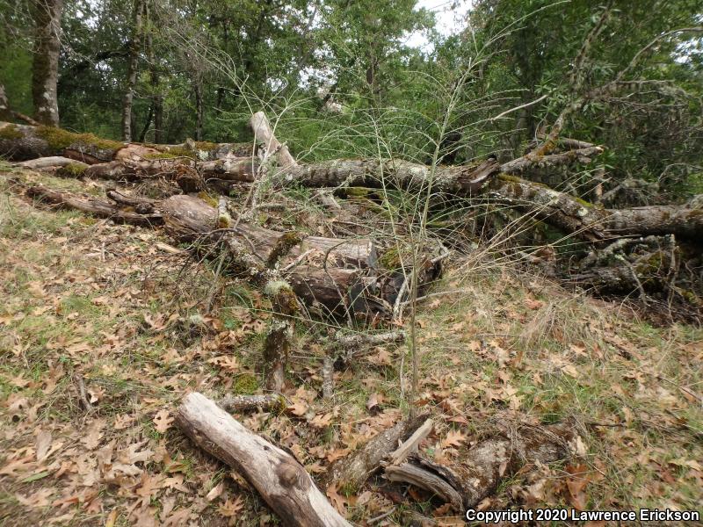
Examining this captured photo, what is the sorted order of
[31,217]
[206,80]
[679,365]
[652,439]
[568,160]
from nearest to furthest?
[652,439] < [679,365] < [31,217] < [568,160] < [206,80]

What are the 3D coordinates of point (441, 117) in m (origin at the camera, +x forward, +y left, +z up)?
(2.57, -0.67, 1.09)

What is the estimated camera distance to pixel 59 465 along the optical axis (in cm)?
215

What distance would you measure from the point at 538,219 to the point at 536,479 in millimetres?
3964

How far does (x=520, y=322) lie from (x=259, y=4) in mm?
14454

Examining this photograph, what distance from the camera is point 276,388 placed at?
2811 mm

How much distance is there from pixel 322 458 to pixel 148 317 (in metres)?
2.20

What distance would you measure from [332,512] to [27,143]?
841cm

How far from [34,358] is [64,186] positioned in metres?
4.12

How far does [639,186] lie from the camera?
557cm

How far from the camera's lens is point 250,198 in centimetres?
535

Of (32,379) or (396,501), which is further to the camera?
(32,379)

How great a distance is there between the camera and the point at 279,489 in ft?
6.32

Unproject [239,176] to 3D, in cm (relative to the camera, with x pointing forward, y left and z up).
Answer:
(643, 208, 161)

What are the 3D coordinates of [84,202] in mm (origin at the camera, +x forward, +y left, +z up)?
(5090, 3926, 899)

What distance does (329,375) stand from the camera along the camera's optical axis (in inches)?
116

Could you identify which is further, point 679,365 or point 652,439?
point 679,365

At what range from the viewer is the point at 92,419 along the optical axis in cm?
247

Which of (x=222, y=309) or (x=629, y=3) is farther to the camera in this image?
(x=629, y=3)

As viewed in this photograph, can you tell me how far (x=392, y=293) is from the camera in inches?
150

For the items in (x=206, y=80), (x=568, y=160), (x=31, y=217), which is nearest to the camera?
(x=31, y=217)

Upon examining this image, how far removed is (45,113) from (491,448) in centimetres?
1100

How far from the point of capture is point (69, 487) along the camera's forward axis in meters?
2.06
